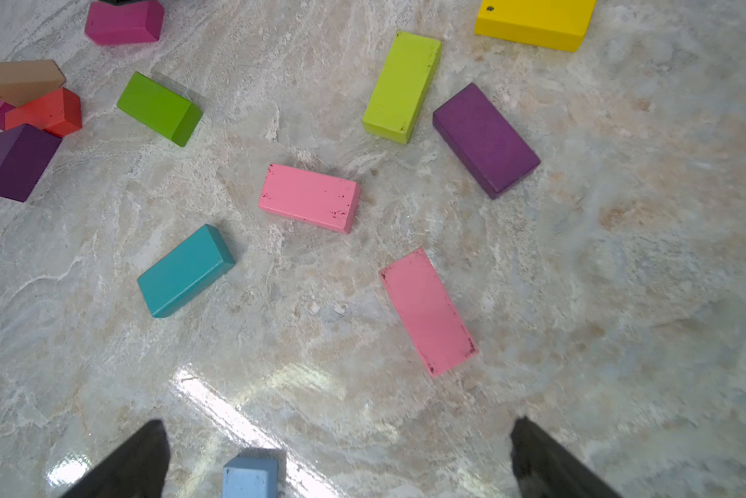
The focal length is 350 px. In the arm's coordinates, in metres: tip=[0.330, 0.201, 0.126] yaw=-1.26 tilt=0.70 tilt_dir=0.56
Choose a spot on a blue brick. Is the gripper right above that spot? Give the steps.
Blue brick: pixel (198, 260)
Going straight down, the gripper lands at: (386, 374)
Gap right in the image ≈ -0.120 m
Gap up in the image ≈ 0.063 m
Image right, in the arm's axes = (cos(yaw), sin(yaw)) = (cos(-1.26), sin(-1.26)) = (0.306, -0.952)
Image up, in the arm's axes = (-sin(yaw), cos(yaw)) = (0.952, 0.306)
Move = gap right × image right + gap up × image up = -0.120 × (0.306, -0.952) + 0.063 × (0.952, 0.306) = (0.023, 0.134) m
Goal = tip + move = (0.330, 0.201) + (0.023, 0.134) = (0.353, 0.335) m
Length of the move = √(0.023² + 0.134²) = 0.136 m
Lined up (within 0.02 m)? 0.136 ≥ 0.02, so no
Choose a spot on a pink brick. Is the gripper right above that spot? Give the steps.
Pink brick: pixel (431, 319)
Going straight down, the gripper lands at: (386, 374)
Gap right in the image ≈ 0.026 m
Gap up in the image ≈ 0.029 m
Image right, in the arm's axes = (cos(yaw), sin(yaw)) = (cos(-1.26), sin(-1.26)) = (0.306, -0.952)
Image up, in the arm's axes = (-sin(yaw), cos(yaw)) = (0.952, 0.306)
Move = gap right × image right + gap up × image up = 0.026 × (0.306, -0.952) + 0.029 × (0.952, 0.306) = (0.036, -0.016) m
Goal = tip + move = (0.330, 0.201) + (0.036, -0.016) = (0.366, 0.185) m
Length of the move = √(0.036² + (-0.016)²) = 0.039 m
Lined up (within 0.02 m)? 0.039 ≥ 0.02, so no
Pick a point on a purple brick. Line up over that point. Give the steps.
Purple brick: pixel (483, 139)
Going straight down, the gripper lands at: (386, 374)
Gap right in the image ≈ 0.060 m
Gap up in the image ≈ 0.124 m
Image right, in the arm's axes = (cos(yaw), sin(yaw)) = (cos(-1.26), sin(-1.26)) = (0.306, -0.952)
Image up, in the arm's axes = (-sin(yaw), cos(yaw)) = (0.952, 0.306)
Move = gap right × image right + gap up × image up = 0.060 × (0.306, -0.952) + 0.124 × (0.952, 0.306) = (0.136, -0.019) m
Goal = tip + move = (0.330, 0.201) + (0.136, -0.019) = (0.466, 0.182) m
Length of the move = √(0.136² + (-0.019)²) = 0.137 m
Already lined up (within 0.02 m)? 0.137 ≥ 0.02, so no
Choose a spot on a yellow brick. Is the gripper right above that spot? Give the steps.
Yellow brick: pixel (535, 10)
Going straight down, the gripper lands at: (386, 374)
Gap right in the image ≈ 0.093 m
Gap up in the image ≈ 0.194 m
Image right, in the arm's axes = (cos(yaw), sin(yaw)) = (cos(-1.26), sin(-1.26)) = (0.306, -0.952)
Image up, in the arm's axes = (-sin(yaw), cos(yaw)) = (0.952, 0.306)
Move = gap right × image right + gap up × image up = 0.093 × (0.306, -0.952) + 0.194 × (0.952, 0.306) = (0.213, -0.029) m
Goal = tip + move = (0.330, 0.201) + (0.213, -0.029) = (0.543, 0.172) m
Length of the move = √(0.213² + (-0.029)²) = 0.215 m
Lined up (within 0.02 m)? 0.215 ≥ 0.02, so no
